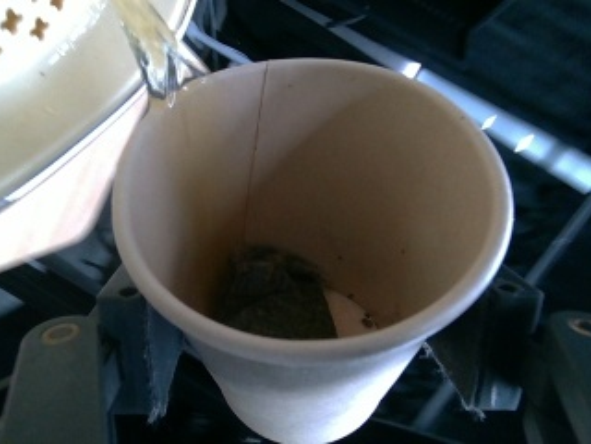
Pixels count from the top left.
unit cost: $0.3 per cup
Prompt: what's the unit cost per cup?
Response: $0.3 per cup

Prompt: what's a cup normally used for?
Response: It's normally used for holding drinks.

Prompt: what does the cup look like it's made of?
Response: It looks like paper.

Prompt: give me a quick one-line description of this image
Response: A pale cup with a dark clump at the bottom sits between the gripper's jaws, with a stream of liquid and part of a light-coloured item with small cutouts at the upper left.

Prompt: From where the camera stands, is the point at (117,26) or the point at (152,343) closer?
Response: The point at (152,343).

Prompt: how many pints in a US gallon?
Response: There are 8 pints in a US gallon.

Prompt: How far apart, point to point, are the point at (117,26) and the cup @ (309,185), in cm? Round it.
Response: Around 9 centimetres.

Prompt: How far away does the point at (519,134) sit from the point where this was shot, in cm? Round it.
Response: Around 171 centimetres.

